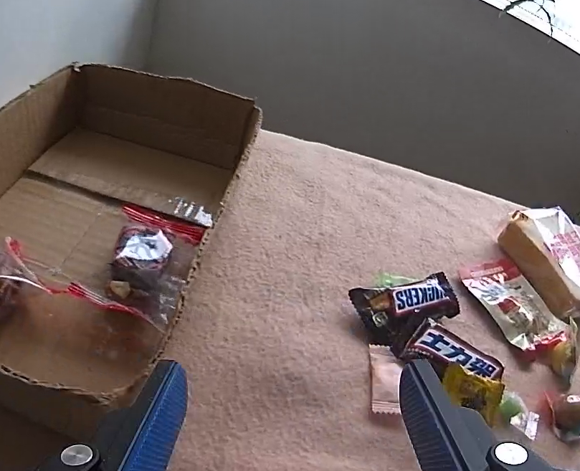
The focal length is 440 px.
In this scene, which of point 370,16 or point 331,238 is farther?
point 370,16

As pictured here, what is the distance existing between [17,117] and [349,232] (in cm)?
26.6

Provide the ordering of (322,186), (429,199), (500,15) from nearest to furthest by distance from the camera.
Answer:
1. (322,186)
2. (429,199)
3. (500,15)

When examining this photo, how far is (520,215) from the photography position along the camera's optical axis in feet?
1.252

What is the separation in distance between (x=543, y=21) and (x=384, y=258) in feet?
2.810

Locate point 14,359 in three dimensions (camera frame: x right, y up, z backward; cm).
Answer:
(-13.9, -6.1, -18.5)

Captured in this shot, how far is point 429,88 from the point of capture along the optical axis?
83.1cm

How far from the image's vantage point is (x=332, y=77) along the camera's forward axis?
32.37 inches

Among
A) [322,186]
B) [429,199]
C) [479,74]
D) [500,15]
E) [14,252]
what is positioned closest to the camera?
[14,252]

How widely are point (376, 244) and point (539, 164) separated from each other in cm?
81.7

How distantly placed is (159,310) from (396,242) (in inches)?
8.05

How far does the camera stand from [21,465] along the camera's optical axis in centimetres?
15.2

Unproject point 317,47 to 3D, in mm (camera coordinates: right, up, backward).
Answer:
(52, 357, -784)

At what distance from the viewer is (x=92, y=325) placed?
21.4 cm

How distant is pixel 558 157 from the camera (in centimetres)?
92.0

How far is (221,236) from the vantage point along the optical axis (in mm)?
305

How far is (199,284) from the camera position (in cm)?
26.6

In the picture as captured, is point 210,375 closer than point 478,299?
Yes

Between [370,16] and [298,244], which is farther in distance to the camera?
[370,16]

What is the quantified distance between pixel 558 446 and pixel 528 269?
176 millimetres

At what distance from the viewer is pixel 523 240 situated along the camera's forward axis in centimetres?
37.1

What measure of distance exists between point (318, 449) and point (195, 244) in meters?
0.144

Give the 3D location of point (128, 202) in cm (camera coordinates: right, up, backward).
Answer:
(-11.3, 2.4, -29.5)
